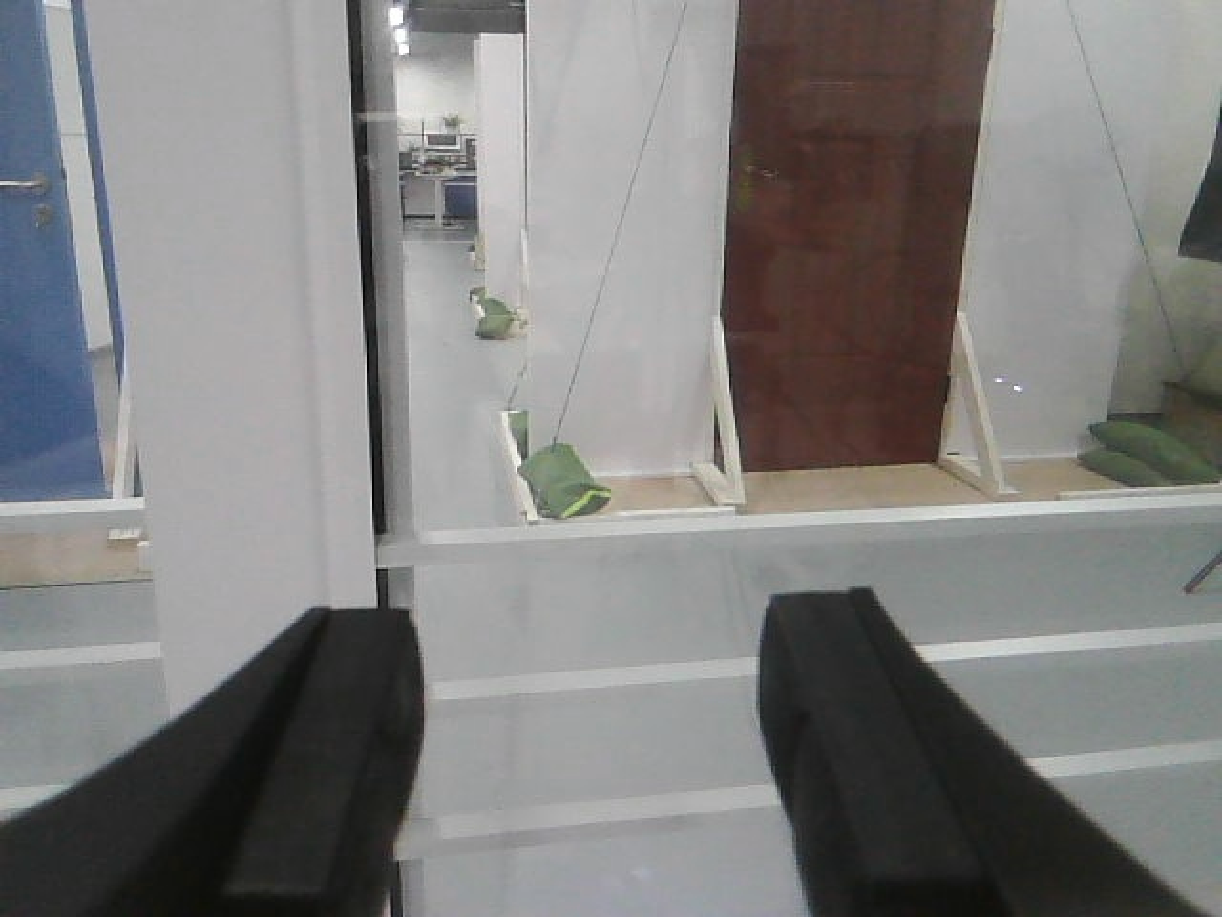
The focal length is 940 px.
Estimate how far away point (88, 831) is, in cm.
7.3
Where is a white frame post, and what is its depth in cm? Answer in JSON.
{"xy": [260, 344], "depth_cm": 33.7}
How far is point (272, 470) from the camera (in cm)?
34.8
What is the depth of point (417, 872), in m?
0.41
